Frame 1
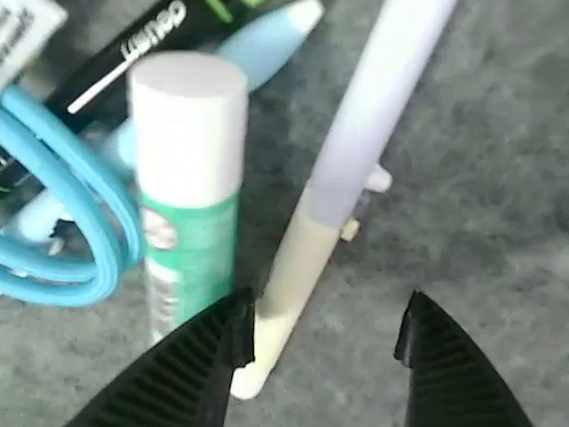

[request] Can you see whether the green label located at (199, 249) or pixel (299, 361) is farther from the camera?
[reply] Pixel (299, 361)
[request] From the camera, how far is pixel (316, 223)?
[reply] 114 millimeters
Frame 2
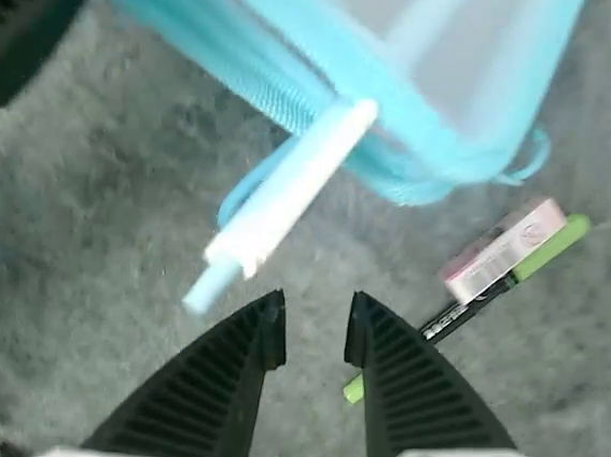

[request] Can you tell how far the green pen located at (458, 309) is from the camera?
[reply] 229 millimeters
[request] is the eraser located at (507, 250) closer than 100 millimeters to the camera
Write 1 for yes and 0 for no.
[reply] 0
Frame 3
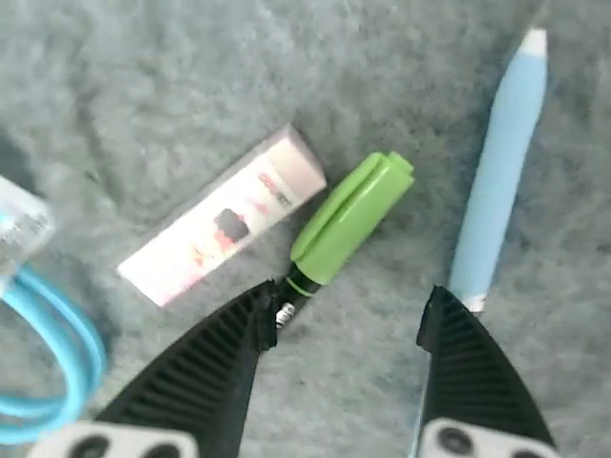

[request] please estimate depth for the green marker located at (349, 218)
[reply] 116 millimeters
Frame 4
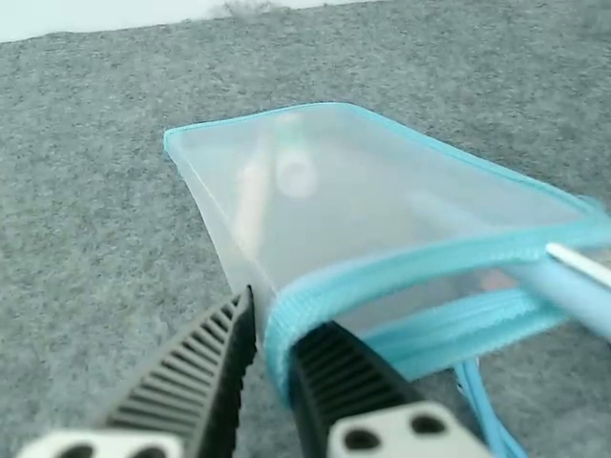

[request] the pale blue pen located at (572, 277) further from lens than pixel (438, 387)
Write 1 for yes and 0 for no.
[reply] 0
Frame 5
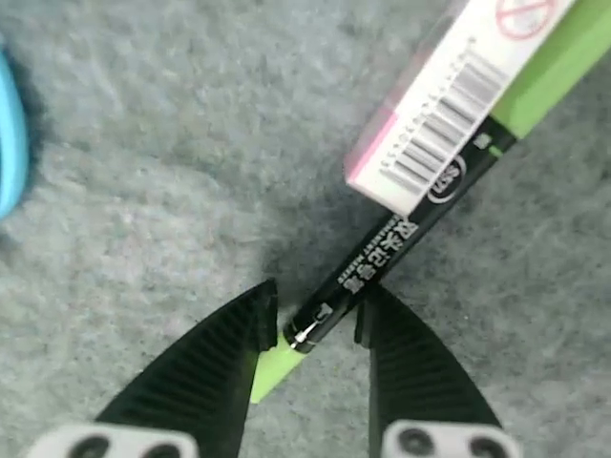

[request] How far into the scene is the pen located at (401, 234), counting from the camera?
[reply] 102 millimeters
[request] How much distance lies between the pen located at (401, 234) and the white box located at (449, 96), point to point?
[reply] 33 millimeters
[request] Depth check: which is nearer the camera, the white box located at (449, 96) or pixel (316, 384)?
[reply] The white box located at (449, 96)
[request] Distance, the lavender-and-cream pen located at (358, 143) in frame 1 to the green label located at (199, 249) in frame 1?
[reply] 40 millimeters
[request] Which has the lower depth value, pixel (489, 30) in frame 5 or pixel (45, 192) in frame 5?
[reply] Pixel (489, 30) in frame 5
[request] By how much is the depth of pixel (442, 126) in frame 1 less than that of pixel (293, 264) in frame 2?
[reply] 122 millimeters
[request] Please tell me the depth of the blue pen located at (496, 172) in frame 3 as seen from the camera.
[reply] 114 millimeters
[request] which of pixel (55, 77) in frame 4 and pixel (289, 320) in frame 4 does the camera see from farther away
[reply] Pixel (55, 77) in frame 4
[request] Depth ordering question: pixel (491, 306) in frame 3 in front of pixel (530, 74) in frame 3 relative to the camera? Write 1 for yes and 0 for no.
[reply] 0
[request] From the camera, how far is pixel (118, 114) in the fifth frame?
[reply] 99 millimeters
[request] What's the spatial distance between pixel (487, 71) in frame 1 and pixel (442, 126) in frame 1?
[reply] 14 millimeters
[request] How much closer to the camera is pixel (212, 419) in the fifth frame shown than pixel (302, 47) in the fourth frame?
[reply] 233 millimeters
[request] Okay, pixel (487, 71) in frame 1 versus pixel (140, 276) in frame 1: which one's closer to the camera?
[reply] Pixel (487, 71) in frame 1
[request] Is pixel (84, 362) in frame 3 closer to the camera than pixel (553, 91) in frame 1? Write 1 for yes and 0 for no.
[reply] 0
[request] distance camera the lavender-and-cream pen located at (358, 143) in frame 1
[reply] 104 millimeters
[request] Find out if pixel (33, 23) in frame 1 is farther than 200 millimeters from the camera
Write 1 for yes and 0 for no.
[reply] 0
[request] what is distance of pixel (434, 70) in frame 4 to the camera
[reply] 294 millimeters
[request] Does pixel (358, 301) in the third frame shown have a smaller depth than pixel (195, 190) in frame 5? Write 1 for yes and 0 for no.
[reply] 0
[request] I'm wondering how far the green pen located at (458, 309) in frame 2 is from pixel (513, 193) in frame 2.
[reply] 61 millimeters
